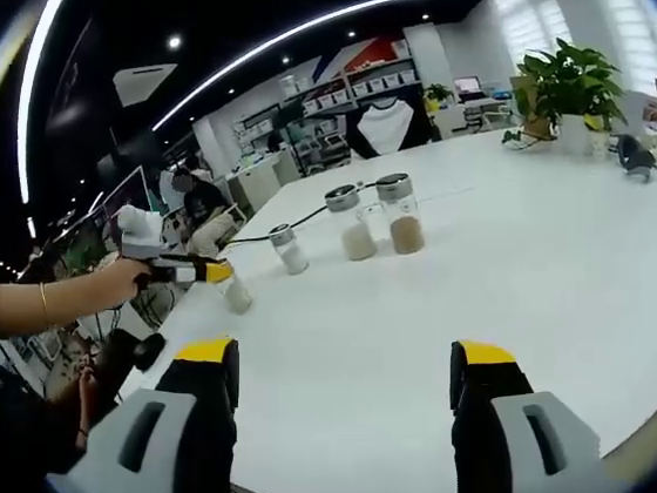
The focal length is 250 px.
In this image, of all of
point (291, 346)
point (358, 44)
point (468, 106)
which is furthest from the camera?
point (358, 44)

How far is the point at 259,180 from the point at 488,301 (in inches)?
140.53

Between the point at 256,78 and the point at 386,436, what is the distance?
597.6 centimetres

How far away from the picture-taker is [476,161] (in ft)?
2.053

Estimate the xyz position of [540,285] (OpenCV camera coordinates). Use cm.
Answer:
(26.1, 5.5, 22.0)

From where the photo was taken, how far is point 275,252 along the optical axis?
59.0 cm

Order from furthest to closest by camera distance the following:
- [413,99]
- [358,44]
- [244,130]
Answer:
[244,130] → [358,44] → [413,99]

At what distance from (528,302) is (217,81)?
5225 millimetres

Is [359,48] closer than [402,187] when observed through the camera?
No

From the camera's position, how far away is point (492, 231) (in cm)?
34.6

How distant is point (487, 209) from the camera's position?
40.4cm

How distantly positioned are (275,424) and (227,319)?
0.808ft

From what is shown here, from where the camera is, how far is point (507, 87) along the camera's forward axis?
2.754m

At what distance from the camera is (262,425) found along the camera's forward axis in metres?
0.218

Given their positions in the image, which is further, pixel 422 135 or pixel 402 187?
pixel 422 135

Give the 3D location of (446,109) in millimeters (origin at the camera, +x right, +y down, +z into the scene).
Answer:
(1410, -1646, 2393)

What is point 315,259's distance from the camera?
490 millimetres

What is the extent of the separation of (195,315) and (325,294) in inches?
12.18

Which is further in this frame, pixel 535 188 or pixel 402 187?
pixel 535 188

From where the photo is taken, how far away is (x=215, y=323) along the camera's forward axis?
1.382 feet

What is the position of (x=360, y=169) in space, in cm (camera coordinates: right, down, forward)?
(13.2, -31.9, 98.1)

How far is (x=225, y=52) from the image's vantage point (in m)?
2.917

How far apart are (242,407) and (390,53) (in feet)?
18.285
